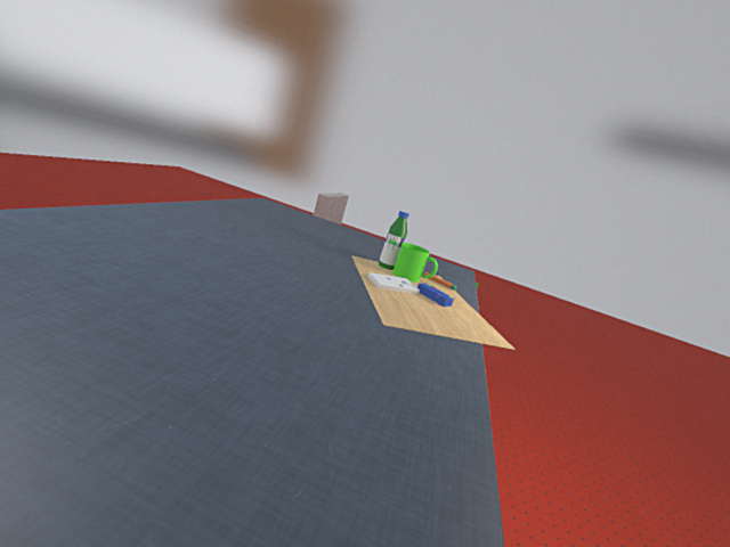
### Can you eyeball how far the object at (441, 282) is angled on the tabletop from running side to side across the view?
37°

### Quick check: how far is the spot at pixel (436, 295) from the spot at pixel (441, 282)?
180 mm

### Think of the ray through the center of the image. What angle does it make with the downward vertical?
73°

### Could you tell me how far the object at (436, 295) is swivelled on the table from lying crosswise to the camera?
48°

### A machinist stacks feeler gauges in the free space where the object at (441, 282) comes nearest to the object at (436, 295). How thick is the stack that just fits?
121 mm

